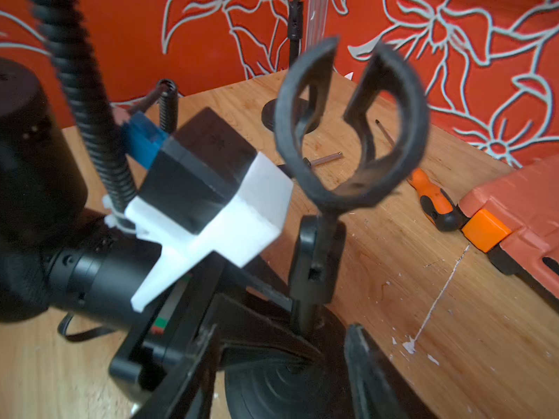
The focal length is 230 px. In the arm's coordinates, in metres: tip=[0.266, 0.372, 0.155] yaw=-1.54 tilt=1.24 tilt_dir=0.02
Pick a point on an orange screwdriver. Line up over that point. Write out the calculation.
Orange screwdriver: at (439, 208)
Where the gripper would land: (278, 390)
Offset right in the picture ~ 0.196 m
Offset up in the picture ~ 0.172 m
Picture right, in the arm's axes = (cos(yaw), sin(yaw)) = (cos(-1.54), sin(-1.54)) = (0.031, -1.000)
Picture up, in the arm's axes = (-sin(yaw), cos(yaw)) = (1.000, 0.031)
Move = offset right * picture right + offset up * picture up = 0.196 * (0.031, -1.000) + 0.172 * (1.000, 0.031) = (0.178, -0.191) m
Goal = tip + move = (0.266, 0.372) + (0.178, -0.191) = (0.444, 0.181) m
Distance to move = sqrt(0.178**2 + (-0.191)**2) = 0.261 m
Lined up to begin with (within 0.02 m)? 0.261 >= 0.02, so no
